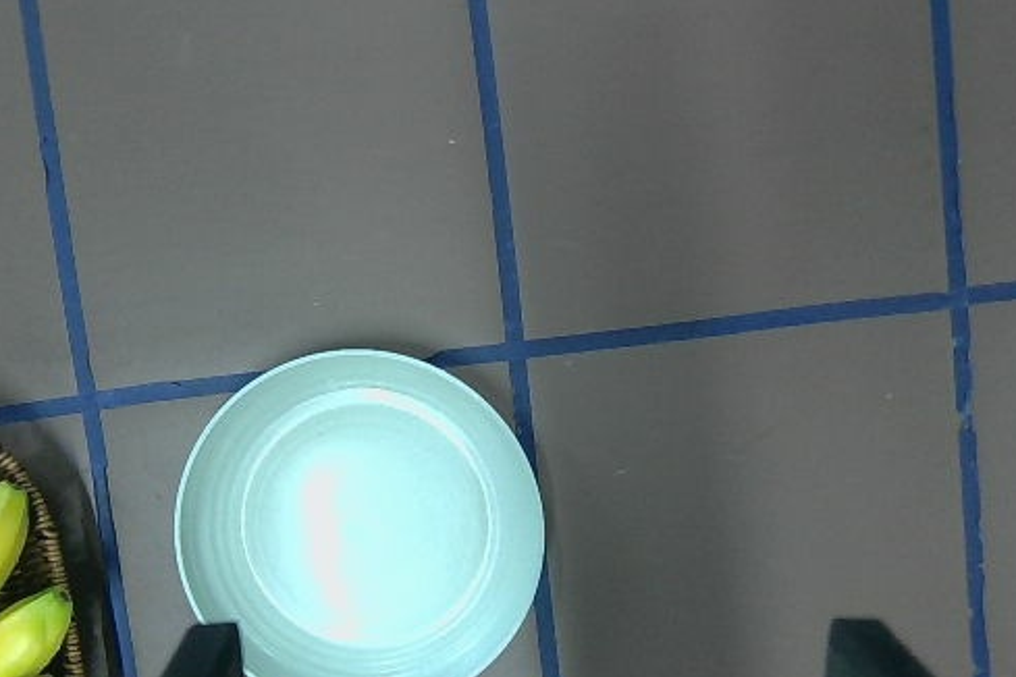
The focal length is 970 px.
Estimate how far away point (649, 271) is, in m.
0.520
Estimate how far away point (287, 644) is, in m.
0.531
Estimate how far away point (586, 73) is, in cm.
51.1
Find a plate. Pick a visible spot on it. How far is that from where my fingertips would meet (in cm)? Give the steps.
Where the fingertips would meet: pixel (533, 641), depth: about 15.9 cm
Plate: pixel (360, 513), depth: about 53.0 cm
Ahead = object depth - fingertip depth = 53.0 - 15.9 = 37.1 cm
Right of the fingertips: about -6.7 cm
Down from the fingertips: about 2.1 cm
Total distance = sqrt(ahead^2 + right^2 + down^2) = sqrt(37.1^2 + (-6.7)^2 + 2.1^2) = 37.8 cm
